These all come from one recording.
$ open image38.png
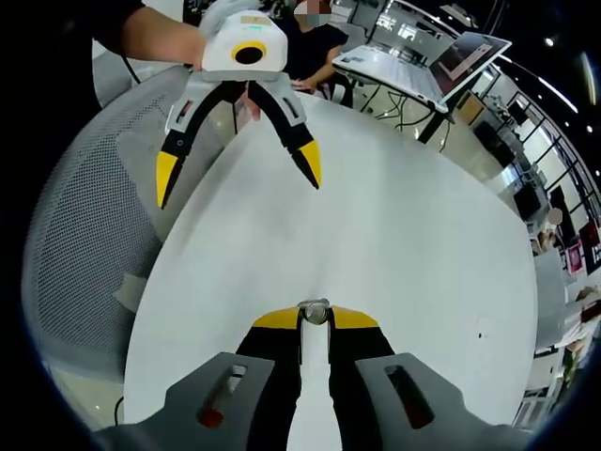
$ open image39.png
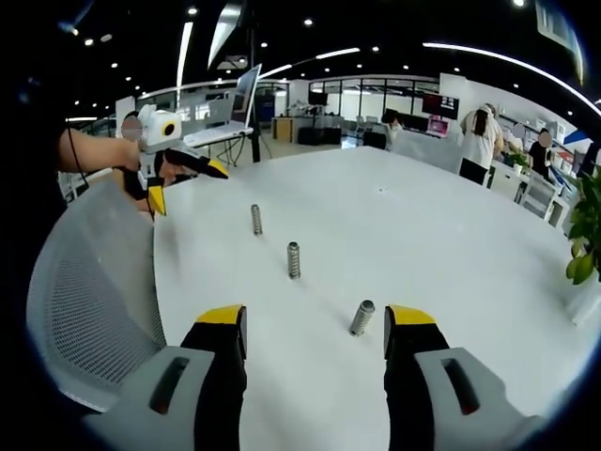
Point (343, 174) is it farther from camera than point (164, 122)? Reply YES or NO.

YES

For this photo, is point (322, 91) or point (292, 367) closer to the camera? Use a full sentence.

Comparing how far point (322, 91) and point (292, 367) are from the camera, the nearer is point (292, 367).

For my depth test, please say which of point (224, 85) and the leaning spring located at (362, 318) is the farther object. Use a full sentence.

Ranking point (224, 85) and the leaning spring located at (362, 318) by depth, the farther comes out as point (224, 85).

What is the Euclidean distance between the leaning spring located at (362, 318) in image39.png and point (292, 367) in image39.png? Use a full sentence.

The vector from the leaning spring located at (362, 318) in image39.png to point (292, 367) in image39.png has a length of 8.7 cm.

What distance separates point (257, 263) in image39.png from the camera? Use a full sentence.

From the look of it, point (257, 263) in image39.png is 29.5 cm from the camera.

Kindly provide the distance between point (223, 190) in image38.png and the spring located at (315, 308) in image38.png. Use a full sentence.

The spring located at (315, 308) in image38.png lies at a distance from point (223, 190) in image38.png of about 22.2 cm.

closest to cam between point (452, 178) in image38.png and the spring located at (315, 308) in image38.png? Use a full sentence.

Of the two, point (452, 178) in image38.png and the spring located at (315, 308) in image38.png, the one nearest the camera is the spring located at (315, 308) in image38.png.

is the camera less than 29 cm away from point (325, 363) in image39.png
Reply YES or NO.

YES

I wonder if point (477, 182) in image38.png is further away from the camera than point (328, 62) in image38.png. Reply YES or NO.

NO

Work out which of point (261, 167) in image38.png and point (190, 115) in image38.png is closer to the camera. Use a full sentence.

Comparing point (261, 167) in image38.png and point (190, 115) in image38.png, the smaller distance from the camera belongs to point (190, 115) in image38.png.

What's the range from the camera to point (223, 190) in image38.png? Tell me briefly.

The scene depth at point (223, 190) in image38.png is 27.0 cm.

